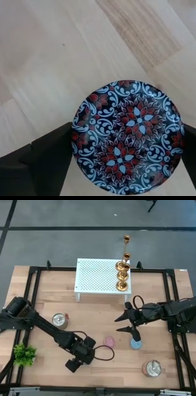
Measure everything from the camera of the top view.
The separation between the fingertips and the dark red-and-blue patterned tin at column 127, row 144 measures 0.017 m.
